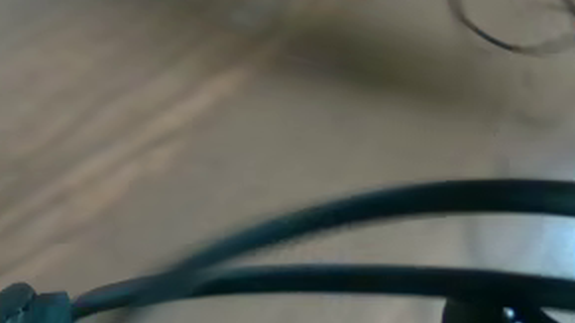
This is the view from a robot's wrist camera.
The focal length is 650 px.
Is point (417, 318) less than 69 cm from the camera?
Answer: yes
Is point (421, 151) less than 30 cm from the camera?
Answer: no
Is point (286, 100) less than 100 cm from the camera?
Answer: yes
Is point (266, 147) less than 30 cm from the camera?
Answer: no
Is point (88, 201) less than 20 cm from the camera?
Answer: no
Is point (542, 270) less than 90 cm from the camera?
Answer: yes
